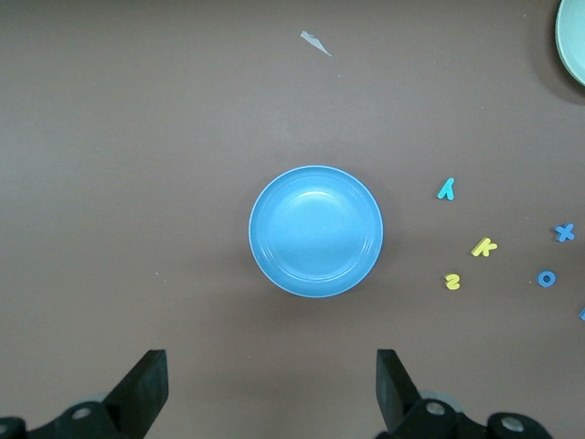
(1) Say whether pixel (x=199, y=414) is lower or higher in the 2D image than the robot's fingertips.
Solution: Pixel (x=199, y=414) is lower in the 2D image.
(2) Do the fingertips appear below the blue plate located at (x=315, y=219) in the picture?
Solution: Yes.
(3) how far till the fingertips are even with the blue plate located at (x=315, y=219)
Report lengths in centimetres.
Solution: Approximately 38.0 centimetres.
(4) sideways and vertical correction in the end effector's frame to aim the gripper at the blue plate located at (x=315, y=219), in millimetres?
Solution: Go 41 millimetres to the right and 34 millimetres up.
